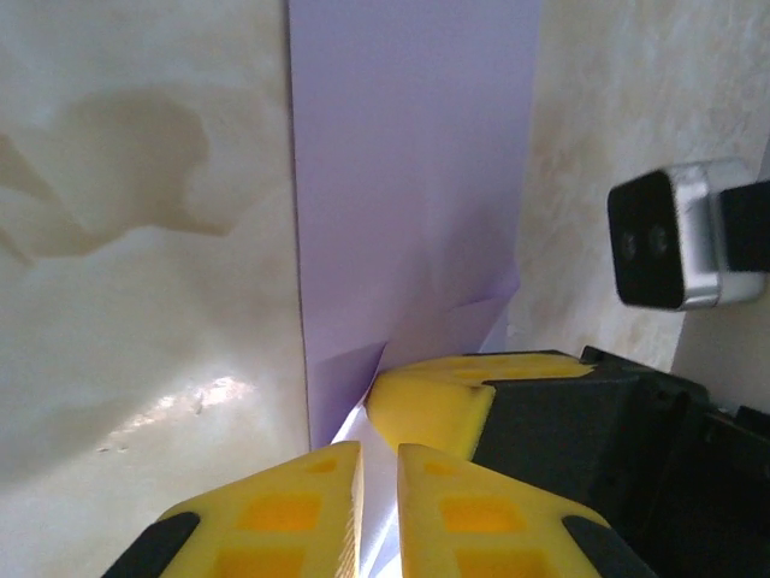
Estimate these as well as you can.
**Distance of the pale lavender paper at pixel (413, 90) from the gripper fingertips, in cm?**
approximately 9.4cm

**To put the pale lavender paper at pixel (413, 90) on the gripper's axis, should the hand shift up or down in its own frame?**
up

